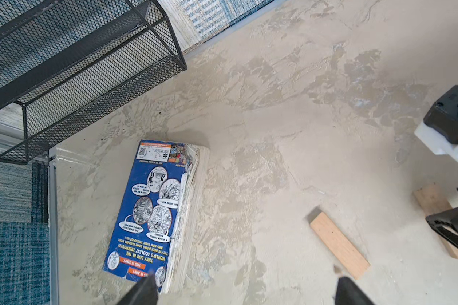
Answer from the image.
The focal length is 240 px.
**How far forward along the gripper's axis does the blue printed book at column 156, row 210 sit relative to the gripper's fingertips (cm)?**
Looks like 21.9 centimeters.

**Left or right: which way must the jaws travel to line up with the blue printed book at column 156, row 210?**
Left, that's it.

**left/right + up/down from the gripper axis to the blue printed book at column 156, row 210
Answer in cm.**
It's 13.3 centimeters left and 18.6 centimeters down in the gripper's frame.

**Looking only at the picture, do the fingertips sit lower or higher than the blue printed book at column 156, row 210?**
In the picture, the fingertips appear lower than the blue printed book at column 156, row 210.

